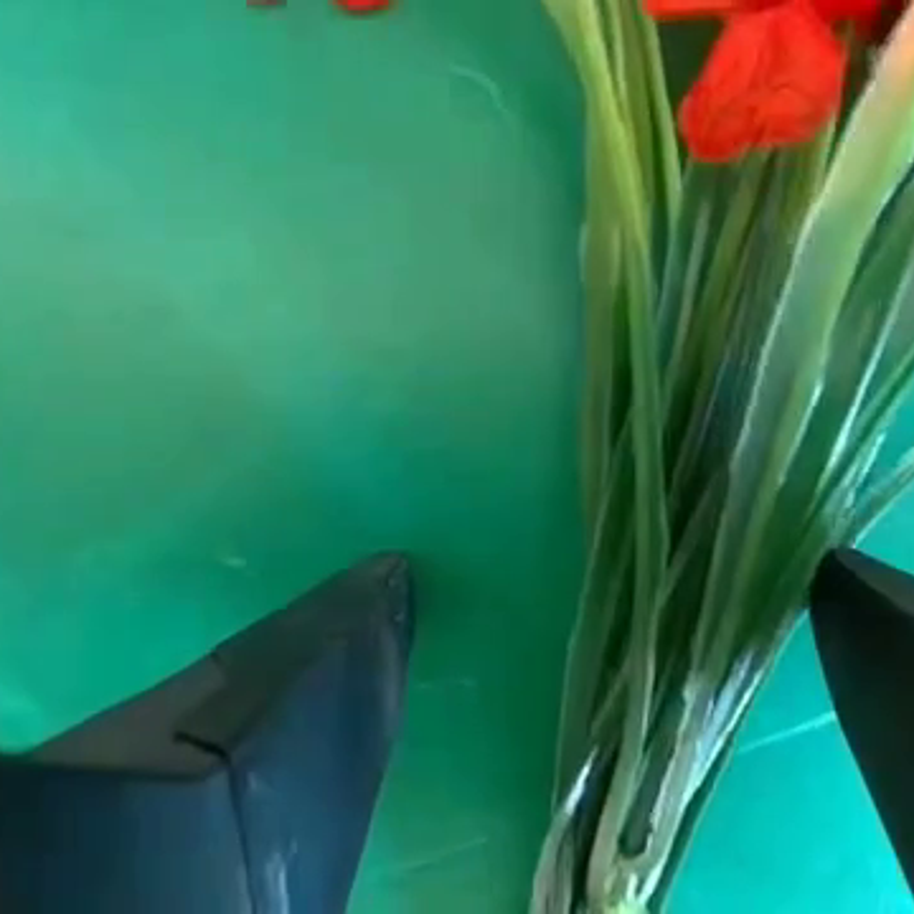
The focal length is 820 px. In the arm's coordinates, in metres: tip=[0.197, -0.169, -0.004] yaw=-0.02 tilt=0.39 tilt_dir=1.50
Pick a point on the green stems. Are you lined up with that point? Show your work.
Green stems: at (696, 585)
Spot straight below the gripper: (609, 595)
Error right in the image ≈ 0.010 m
Error up in the image ≈ 0.002 m
Image right, in the arm's axes = (cos(yaw), sin(yaw)) = (cos(-0.02), sin(-0.02)) = (1.000, -0.020)
Image up, in the arm's axes = (-sin(yaw), cos(yaw)) = (0.020, 1.000)
Move = error right × image right + error up × image up = 0.010 × (1.000, -0.020) + 0.002 × (0.020, 1.000) = (0.010, 0.002) m
New position = tip + move = (0.197, -0.169) + (0.010, 0.002) = (0.207, -0.167) m
Distance to move = √(0.010² + 0.002²) = 0.010 m
Lined up (within 0.02 m)? 0.010 < 0.02, so yes
